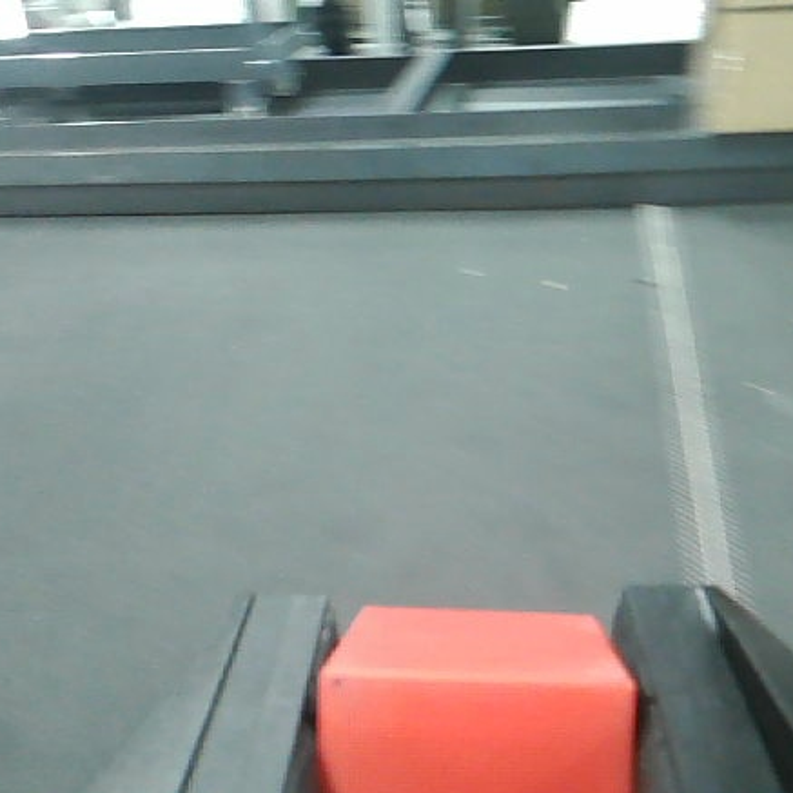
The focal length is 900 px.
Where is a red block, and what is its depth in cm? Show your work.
Location: (478, 726)
Opposite edges: (318, 739), (632, 739)
Apparent span = 632 - 318 = 314 px
Physical span: about 3.2 cm
Distance from the camera = focal length * physical span / apparent span = 900 * 3.2 / 314 = 9.2 cm
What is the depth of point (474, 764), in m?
0.092
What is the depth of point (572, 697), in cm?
9.2
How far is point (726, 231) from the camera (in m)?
0.960
